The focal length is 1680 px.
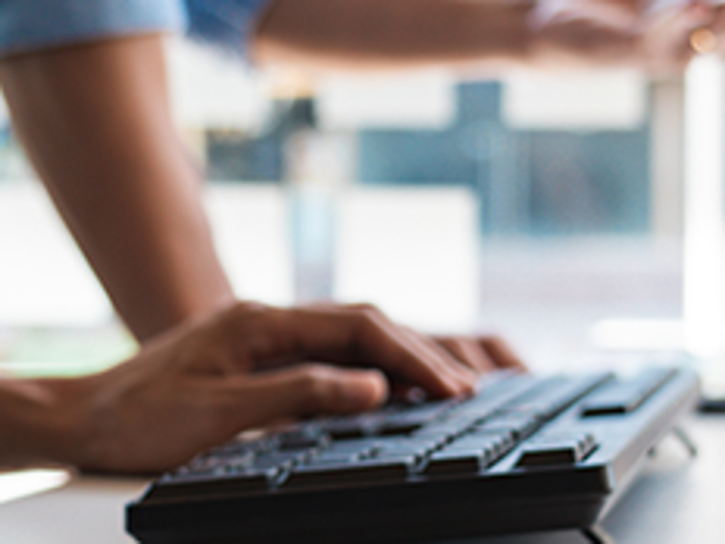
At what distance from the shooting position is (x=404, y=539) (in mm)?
562

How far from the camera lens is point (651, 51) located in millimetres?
1341

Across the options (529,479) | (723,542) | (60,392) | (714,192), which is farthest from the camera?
(714,192)

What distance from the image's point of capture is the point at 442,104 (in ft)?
7.24

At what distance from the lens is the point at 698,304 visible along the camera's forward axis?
81.5 inches

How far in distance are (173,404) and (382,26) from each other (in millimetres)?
623

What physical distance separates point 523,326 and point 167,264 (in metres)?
1.18

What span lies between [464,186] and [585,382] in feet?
4.54

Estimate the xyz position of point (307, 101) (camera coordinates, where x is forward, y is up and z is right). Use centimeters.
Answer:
(224, 23, -7)

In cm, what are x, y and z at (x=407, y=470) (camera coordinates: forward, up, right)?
(56, -7, 2)

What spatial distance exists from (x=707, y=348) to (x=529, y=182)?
38 cm

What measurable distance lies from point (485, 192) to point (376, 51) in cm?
87

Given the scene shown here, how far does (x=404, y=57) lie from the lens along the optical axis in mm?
1366

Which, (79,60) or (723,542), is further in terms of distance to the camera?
(79,60)

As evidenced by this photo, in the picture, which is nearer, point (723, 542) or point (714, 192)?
point (723, 542)

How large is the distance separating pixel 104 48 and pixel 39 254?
1305 mm

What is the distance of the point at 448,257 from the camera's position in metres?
2.20

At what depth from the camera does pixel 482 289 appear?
2217 mm

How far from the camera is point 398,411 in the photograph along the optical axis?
0.75m

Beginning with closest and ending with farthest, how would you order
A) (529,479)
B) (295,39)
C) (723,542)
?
(529,479) → (723,542) → (295,39)

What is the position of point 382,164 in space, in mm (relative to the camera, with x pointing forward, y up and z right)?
(2226, 144, 27)

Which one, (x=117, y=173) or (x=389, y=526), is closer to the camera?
(x=389, y=526)

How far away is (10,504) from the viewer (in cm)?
75
